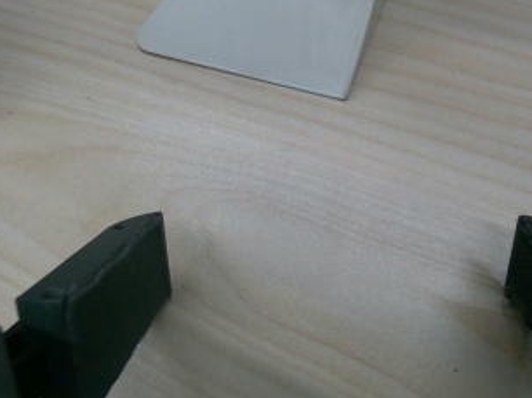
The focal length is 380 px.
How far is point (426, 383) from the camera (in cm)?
9.0
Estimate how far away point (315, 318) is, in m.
0.10
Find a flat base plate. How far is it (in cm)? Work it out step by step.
Pixel: (265, 37)
Edge pixels: (141, 48), (364, 48)
Size in pixels = 364 - 141 = 223 px
Actual size ≈ 8.4 cm
Depth = focal length × actual size / size in pixels = 380 × 8.4 / 223 = 14.3 cm
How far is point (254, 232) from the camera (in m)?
0.11
